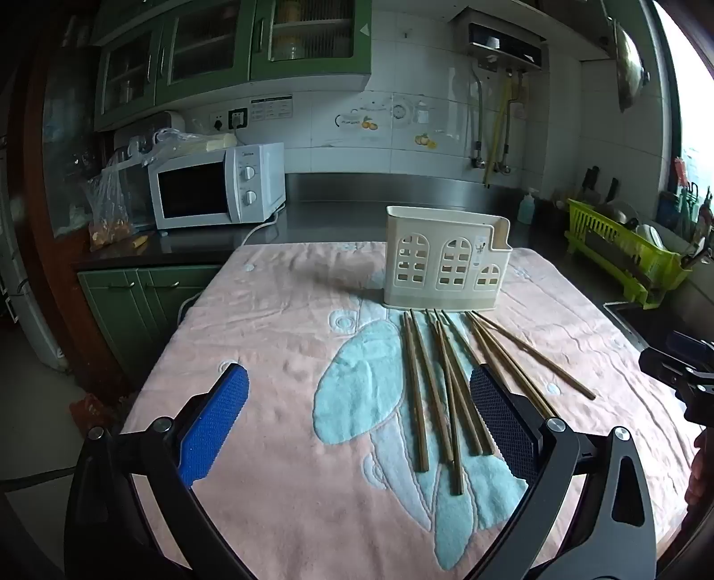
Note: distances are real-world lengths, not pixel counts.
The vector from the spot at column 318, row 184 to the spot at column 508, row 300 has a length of 0.881 meters.
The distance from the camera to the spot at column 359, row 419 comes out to 0.250 meters.
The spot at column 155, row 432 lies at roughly 0.058 meters from the camera.
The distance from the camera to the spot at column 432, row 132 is 0.991 meters.
